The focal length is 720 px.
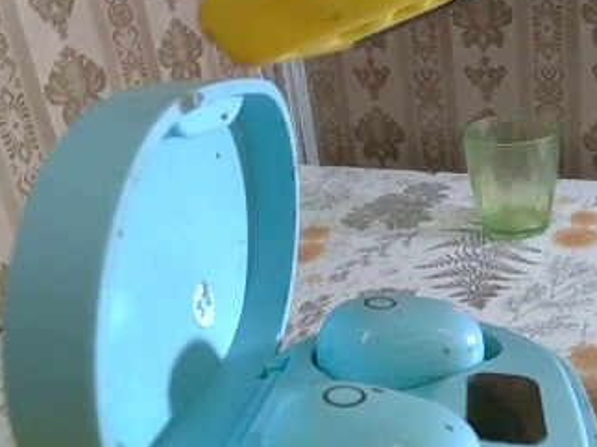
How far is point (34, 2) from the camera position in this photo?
2.069 ft

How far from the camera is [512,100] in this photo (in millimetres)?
766

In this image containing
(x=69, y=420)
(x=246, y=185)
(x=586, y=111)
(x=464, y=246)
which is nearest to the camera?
(x=69, y=420)

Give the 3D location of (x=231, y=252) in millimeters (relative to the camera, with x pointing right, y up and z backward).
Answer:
(-9, -4, -100)

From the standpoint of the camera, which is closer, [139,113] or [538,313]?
[139,113]

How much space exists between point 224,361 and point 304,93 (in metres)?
0.830

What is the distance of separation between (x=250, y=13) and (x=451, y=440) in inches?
4.38

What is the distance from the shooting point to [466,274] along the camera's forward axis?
0.567m

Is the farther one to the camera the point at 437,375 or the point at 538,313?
the point at 538,313

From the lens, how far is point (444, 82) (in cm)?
80.2

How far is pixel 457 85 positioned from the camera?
79.5 centimetres

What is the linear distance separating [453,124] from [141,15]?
355 millimetres

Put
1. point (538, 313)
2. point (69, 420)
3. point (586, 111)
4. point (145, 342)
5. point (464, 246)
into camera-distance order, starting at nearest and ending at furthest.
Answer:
point (69, 420), point (145, 342), point (538, 313), point (464, 246), point (586, 111)

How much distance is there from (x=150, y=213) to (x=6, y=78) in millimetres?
594

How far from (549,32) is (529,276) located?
304 millimetres

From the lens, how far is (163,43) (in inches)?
29.87

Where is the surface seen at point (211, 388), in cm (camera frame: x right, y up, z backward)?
(-1.0, -2.0, -8.9)

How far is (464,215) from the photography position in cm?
67.1

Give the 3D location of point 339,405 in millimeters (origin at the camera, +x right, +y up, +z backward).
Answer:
(4, -16, -65)

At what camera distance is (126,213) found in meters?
0.059

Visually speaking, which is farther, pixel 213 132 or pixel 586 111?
pixel 586 111

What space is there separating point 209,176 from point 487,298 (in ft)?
1.521

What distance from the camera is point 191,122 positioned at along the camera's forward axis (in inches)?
2.90
